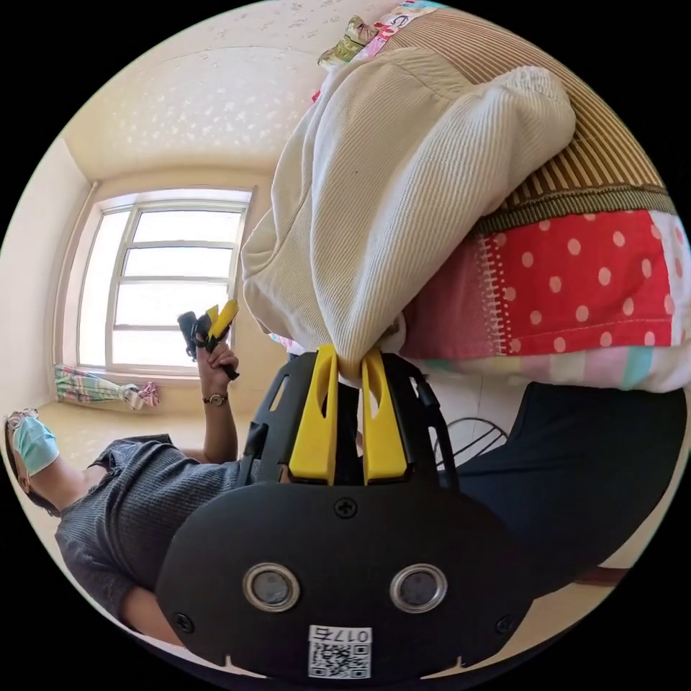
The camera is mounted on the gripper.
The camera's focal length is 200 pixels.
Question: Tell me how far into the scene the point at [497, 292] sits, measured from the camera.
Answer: 10 centimeters.

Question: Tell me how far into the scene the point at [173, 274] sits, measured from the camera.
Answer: 142 centimeters.

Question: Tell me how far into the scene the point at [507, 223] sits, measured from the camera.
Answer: 8 centimeters.

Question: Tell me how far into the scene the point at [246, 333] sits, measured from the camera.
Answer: 161 centimeters.

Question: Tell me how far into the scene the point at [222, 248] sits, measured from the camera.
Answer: 160 centimeters.

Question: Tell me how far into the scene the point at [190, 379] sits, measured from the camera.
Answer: 143 centimeters.

